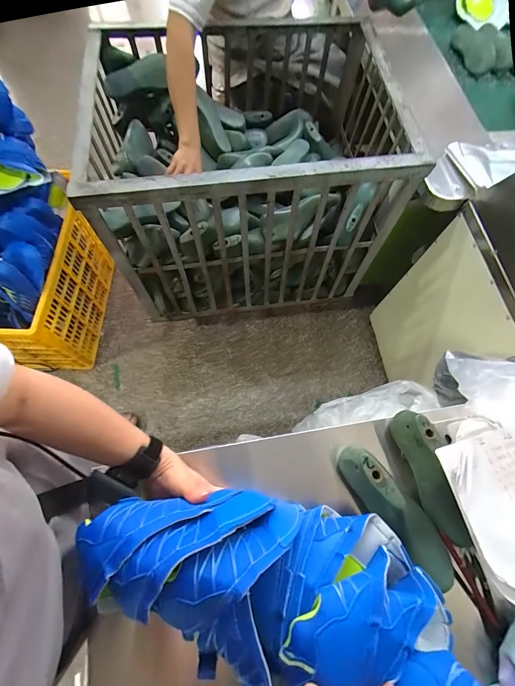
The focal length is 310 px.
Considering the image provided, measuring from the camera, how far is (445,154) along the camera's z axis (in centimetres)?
83.1

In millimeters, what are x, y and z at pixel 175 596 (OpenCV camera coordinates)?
(-80, 249, 303)

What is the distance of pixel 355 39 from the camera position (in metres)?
0.927

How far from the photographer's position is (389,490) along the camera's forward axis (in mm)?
415

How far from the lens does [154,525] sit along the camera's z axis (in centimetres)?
32.7

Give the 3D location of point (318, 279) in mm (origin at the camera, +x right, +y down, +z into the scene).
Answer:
(218, -230, 1113)

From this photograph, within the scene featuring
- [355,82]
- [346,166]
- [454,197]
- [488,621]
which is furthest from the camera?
[355,82]

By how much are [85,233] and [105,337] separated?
441 millimetres

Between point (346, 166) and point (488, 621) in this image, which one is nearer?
point (488, 621)

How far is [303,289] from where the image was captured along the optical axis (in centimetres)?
118.5

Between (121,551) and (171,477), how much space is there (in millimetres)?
110

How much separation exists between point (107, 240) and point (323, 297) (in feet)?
2.564

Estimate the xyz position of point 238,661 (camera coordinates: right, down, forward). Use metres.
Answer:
(-0.020, 0.330, 0.321)

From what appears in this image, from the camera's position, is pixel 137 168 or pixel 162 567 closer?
pixel 162 567

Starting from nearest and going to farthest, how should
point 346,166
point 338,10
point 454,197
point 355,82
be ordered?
point 346,166
point 454,197
point 355,82
point 338,10

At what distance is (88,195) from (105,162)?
342 millimetres

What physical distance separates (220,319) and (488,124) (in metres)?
1.248

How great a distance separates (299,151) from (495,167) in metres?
0.527

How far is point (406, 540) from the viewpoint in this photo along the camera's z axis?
0.457 m

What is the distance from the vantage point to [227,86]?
1.016m

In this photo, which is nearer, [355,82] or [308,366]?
[355,82]

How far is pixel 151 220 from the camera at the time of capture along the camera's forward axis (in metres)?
0.838

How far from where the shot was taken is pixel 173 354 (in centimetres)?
137.0
